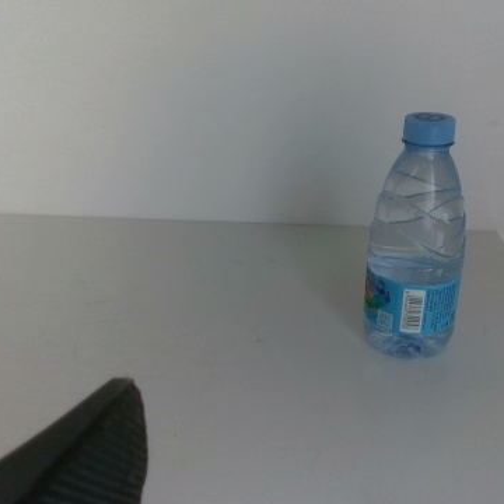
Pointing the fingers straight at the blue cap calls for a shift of 6.6 cm right and 0.9 cm up.
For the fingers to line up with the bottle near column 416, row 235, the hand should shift 6.3 cm right.
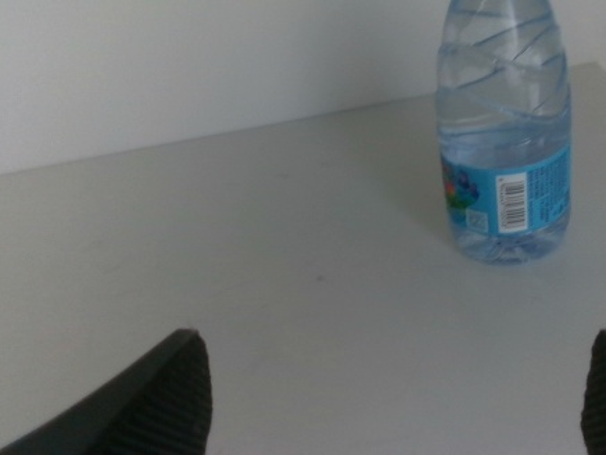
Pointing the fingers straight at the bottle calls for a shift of 5.4 cm right and 2.3 cm up.
